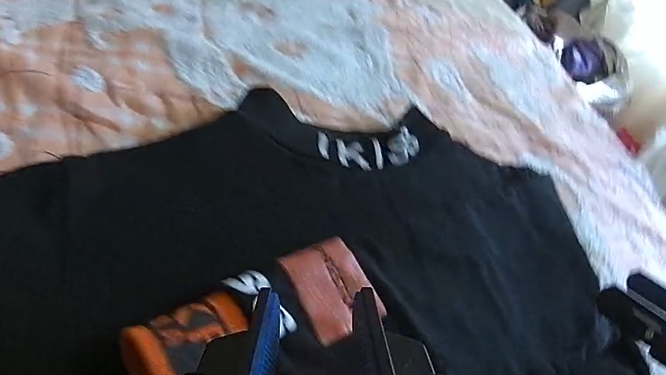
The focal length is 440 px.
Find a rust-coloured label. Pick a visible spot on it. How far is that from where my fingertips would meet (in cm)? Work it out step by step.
Where the fingertips would meet: at (313, 311), depth ≈ 13.1 cm
Rust-coloured label: at (327, 286), depth ≈ 20.8 cm
Ahead = object depth − fingertip depth = 20.8 − 13.1 = 7.7 cm
Right of the fingertips ≈ 0.6 cm
Down from the fingertips ≈ 0.8 cm
Straight-line distance = √(ahead² + right² + down²) = √(7.7² + 0.6² + 0.8²) = 7.8 cm
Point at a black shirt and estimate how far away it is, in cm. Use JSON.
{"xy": [187, 243], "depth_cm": 18.8}
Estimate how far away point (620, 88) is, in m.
1.32
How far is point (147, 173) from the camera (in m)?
0.20
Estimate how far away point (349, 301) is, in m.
0.21
